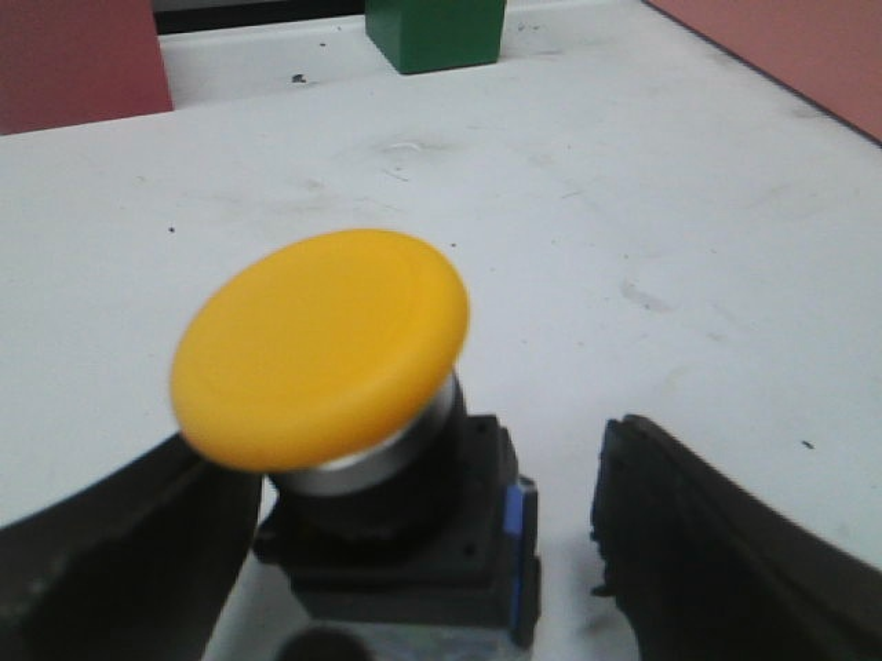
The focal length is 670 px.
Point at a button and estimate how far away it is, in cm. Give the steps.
Pixel: (328, 343)
Opposite edges: (172, 399), (466, 301)
Apparent size = √((466 − 172)² + (399 − 301)²) = 310 px
True size ≈ 4.1 cm
Depth = focal length × true size ÷ apparent size = 670 × 4.1 ÷ 310 = 8.9 cm
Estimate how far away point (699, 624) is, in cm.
8.5
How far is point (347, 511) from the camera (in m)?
0.094
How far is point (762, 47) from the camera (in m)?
0.314
